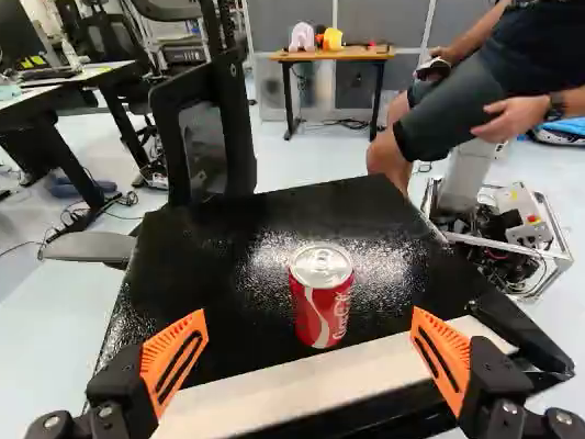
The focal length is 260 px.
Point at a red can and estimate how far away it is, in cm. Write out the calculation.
Pixel: (322, 297)
Opposite edges: (292, 298), (350, 293)
Size in pixels = √((350 - 292)² + (298 - 293)²) = 58 px
Real size ≈ 5.0 cm
Distance = focal length × real size / size in pixels = 260 × 5.0 / 58 = 22.4 cm
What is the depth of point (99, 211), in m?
1.827
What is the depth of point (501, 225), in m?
1.122
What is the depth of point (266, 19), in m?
2.346
